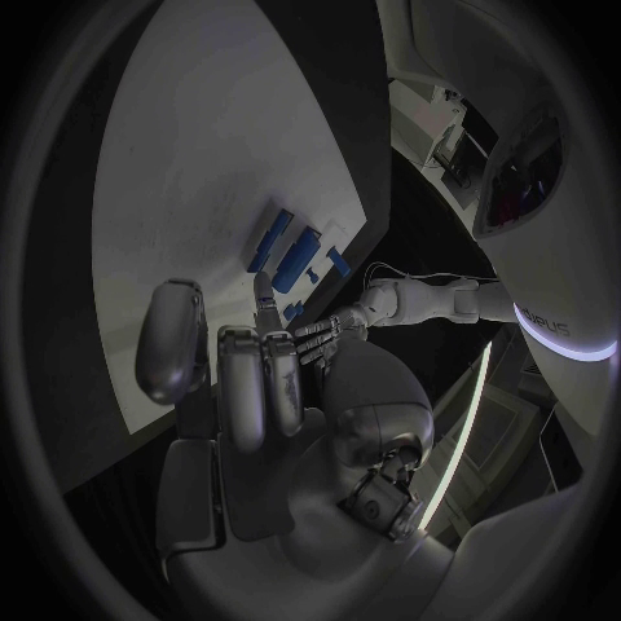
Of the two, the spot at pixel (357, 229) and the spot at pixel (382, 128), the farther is the spot at pixel (357, 229).
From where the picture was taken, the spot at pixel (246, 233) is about 13.3 centimeters away.
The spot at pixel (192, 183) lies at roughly 7.2 centimeters from the camera.
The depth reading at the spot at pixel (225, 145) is 7.2 centimeters.
